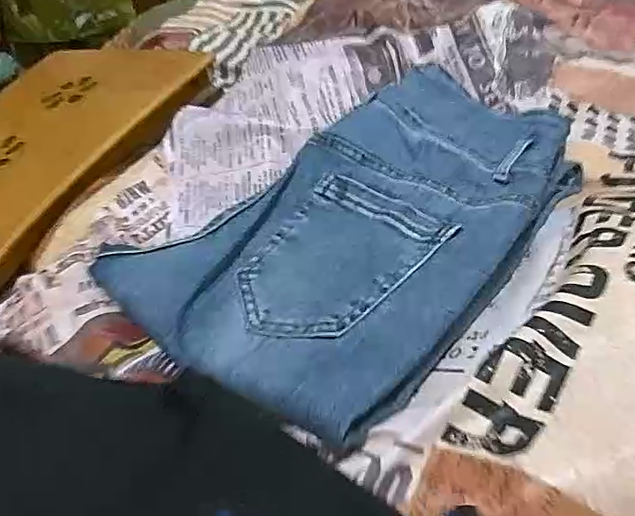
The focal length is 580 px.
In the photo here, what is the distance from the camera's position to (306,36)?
1.871 feet

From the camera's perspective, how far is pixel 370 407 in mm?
262

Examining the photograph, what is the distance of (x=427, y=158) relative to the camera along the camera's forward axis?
411 mm

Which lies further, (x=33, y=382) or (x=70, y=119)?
(x=70, y=119)

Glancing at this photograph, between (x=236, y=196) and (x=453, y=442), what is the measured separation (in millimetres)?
280

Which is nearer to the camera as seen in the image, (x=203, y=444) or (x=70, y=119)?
(x=203, y=444)

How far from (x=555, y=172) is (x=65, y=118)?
21.47 inches

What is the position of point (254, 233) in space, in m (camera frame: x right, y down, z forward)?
(-0.044, -0.018, 0.411)

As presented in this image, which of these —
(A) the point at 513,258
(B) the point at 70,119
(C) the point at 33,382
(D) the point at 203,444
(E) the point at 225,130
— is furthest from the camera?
(B) the point at 70,119

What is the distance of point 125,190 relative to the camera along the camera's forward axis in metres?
0.461

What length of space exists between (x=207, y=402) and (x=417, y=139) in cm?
25.6

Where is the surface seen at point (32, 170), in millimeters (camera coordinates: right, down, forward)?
(-305, -107, 577)

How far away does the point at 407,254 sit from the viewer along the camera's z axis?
1.160 ft

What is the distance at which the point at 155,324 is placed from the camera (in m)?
0.363

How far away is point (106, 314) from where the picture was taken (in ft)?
1.221

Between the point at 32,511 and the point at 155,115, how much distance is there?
49.4 cm

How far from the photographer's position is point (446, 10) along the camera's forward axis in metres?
0.524

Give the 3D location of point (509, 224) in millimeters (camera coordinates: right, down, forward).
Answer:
(113, -23, 335)

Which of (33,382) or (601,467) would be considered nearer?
(601,467)

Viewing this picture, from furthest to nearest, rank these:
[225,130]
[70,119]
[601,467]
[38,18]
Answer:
[38,18] → [70,119] → [225,130] → [601,467]

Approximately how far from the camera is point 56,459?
0.254 metres

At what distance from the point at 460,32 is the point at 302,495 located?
450 mm

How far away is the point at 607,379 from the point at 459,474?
8.1 cm
